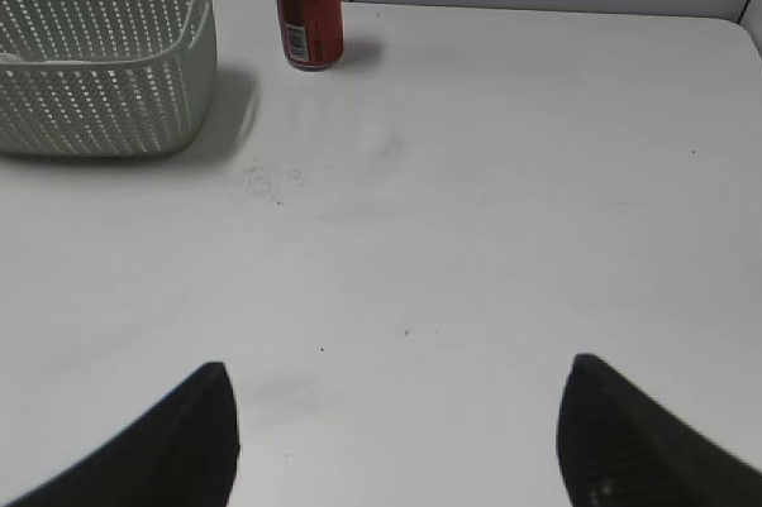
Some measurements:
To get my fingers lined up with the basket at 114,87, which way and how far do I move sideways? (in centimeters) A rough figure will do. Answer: Estimate: 18 centimeters to the left.
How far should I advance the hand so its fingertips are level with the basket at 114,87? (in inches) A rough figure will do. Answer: 13 inches more.
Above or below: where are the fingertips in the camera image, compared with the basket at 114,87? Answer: In the camera image, the fingertips are below the basket at 114,87.
